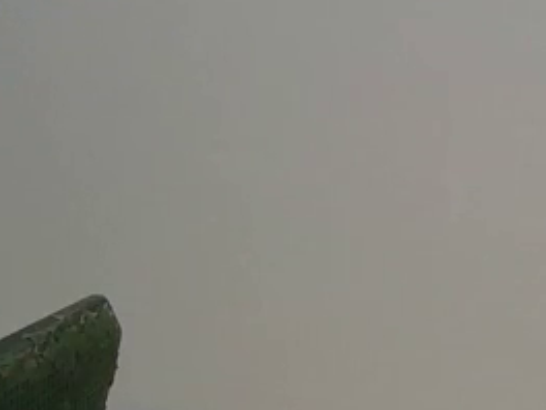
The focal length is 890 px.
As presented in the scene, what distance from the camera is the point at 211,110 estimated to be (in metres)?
0.545

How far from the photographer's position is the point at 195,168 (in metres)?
0.569

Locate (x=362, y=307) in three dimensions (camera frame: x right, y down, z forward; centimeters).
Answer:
(6.4, 7.1, 62.1)

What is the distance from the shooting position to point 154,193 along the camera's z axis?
58.1cm

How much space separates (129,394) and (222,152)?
22.0 cm

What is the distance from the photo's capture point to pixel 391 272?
0.602 m

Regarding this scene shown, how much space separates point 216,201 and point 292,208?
0.158ft

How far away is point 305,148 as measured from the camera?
553 millimetres

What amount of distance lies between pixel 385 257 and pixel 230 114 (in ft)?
0.469

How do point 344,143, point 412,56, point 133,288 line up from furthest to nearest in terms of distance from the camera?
point 133,288 > point 344,143 > point 412,56

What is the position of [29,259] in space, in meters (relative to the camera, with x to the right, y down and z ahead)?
(-0.153, 0.034, 0.619)

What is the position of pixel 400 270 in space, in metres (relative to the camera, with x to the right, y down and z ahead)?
(0.087, 0.044, 0.600)

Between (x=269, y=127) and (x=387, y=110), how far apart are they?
0.072 m

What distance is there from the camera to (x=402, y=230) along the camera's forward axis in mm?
582

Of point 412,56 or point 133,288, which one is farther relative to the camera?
point 133,288

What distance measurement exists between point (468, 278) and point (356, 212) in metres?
0.094

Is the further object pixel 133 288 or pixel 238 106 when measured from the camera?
pixel 133 288

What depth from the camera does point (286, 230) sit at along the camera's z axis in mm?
590

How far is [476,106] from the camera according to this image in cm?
52.5

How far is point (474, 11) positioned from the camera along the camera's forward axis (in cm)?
49.1

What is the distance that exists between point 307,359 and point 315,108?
20.3cm

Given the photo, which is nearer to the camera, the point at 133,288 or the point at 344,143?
the point at 344,143

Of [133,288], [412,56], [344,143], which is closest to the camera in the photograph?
[412,56]
